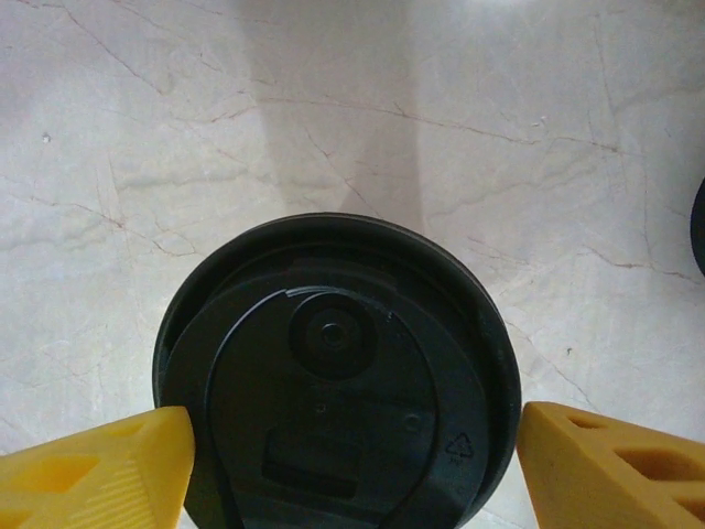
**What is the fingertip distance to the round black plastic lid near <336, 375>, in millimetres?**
The round black plastic lid near <336, 375> is 14 millimetres away.

